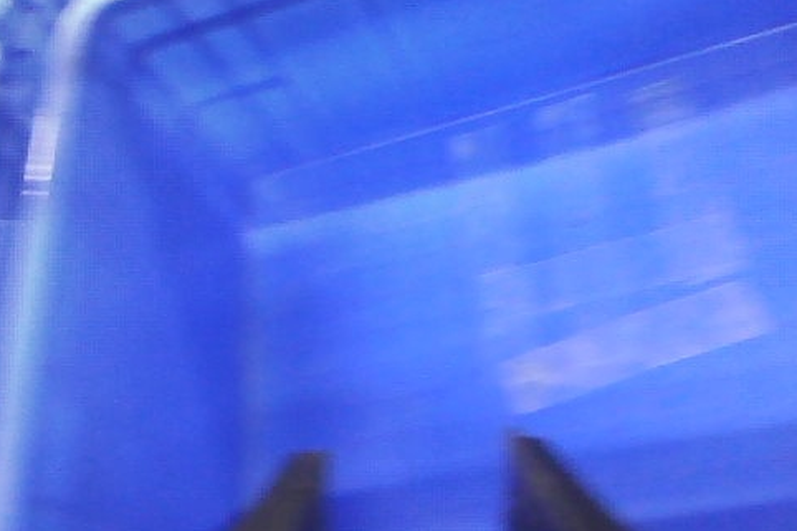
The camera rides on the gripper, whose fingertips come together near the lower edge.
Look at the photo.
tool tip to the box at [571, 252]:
346 millimeters.
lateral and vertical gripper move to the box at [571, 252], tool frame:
88 millimeters to the right, 70 millimeters down.
